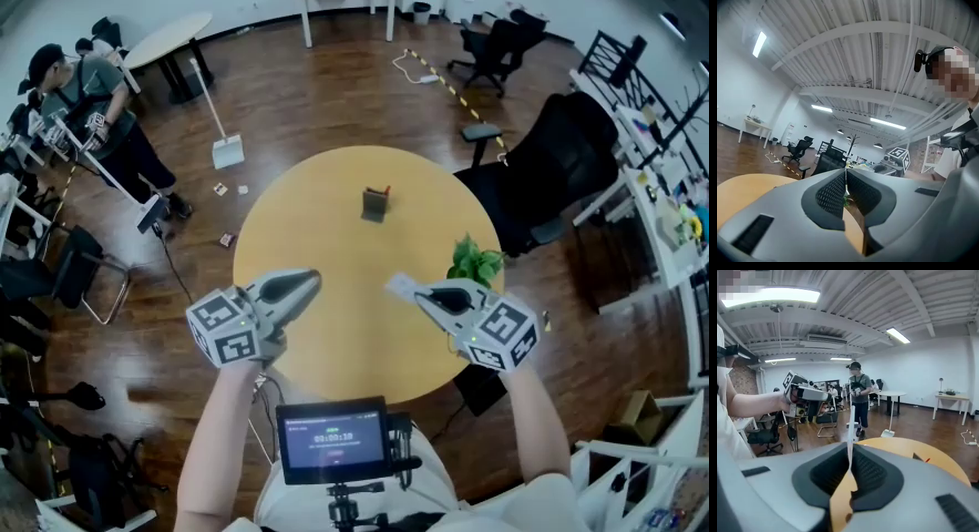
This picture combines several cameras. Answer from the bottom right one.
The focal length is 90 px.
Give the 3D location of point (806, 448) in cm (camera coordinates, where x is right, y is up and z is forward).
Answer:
(-92.3, -106.7, 179.6)

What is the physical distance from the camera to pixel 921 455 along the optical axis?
517 mm

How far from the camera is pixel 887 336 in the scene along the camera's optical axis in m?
2.956

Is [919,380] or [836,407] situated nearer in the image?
[919,380]

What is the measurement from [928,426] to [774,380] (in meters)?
6.707

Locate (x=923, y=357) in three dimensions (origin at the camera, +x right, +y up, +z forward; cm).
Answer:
(282.9, 159.8, 255.1)

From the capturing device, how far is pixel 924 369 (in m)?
2.662

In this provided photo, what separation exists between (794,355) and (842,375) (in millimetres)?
3372

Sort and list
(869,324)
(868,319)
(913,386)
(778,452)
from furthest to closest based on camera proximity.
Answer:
1. (913,386)
2. (869,324)
3. (868,319)
4. (778,452)

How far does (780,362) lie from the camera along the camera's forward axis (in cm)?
371.2

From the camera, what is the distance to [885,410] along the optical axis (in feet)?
11.529

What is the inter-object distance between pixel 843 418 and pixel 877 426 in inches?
49.13

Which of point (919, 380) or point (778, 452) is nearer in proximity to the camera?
point (778, 452)

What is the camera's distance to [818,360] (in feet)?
15.356

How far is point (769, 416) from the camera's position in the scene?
3.636 meters

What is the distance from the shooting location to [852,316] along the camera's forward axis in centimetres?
183.3

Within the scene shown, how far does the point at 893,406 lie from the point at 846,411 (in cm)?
209.0

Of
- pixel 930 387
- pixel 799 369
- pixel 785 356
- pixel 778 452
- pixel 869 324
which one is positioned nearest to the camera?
pixel 778 452

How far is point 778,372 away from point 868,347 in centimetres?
513.7

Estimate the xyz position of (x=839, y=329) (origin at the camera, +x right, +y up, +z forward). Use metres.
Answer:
(-0.285, 2.381, 2.516)

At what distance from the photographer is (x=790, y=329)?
6.431 ft

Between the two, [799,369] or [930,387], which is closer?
[930,387]

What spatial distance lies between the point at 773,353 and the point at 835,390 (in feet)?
12.331
